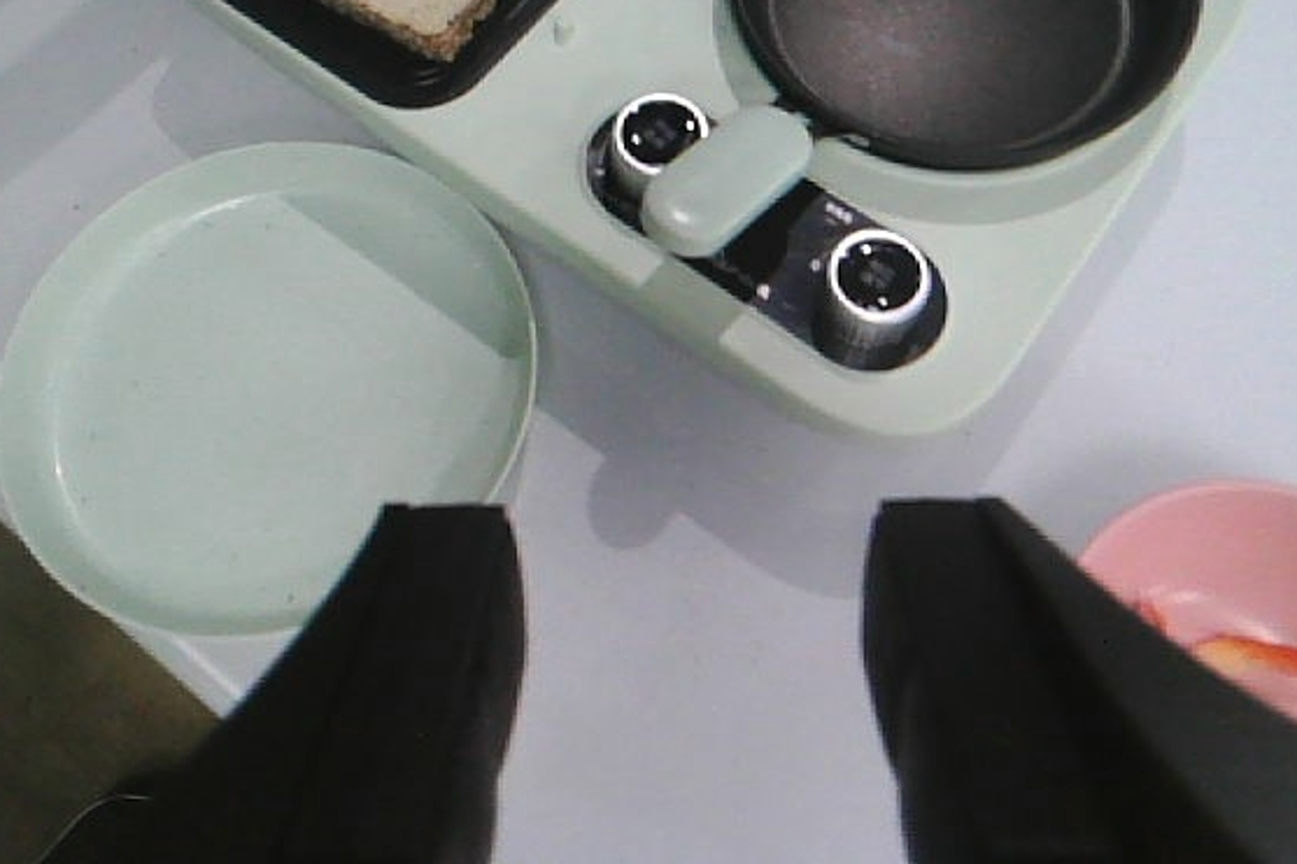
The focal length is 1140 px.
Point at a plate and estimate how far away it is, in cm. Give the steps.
Pixel: (254, 376)
Edge pixels: (19, 530), (499, 234)
Size in pixels = sqrt((499 - 19)^2 + (530 - 234)^2) = 564 px
Real size ≈ 18.5 cm
Distance from the camera = focal length * real size / size in pixels = 1140 * 18.5 / 564 = 37.4 cm
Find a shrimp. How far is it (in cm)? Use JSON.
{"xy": [1244, 653], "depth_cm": 37.1}
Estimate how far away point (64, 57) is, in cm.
47.5
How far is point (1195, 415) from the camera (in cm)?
41.7
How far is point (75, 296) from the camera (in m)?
0.42
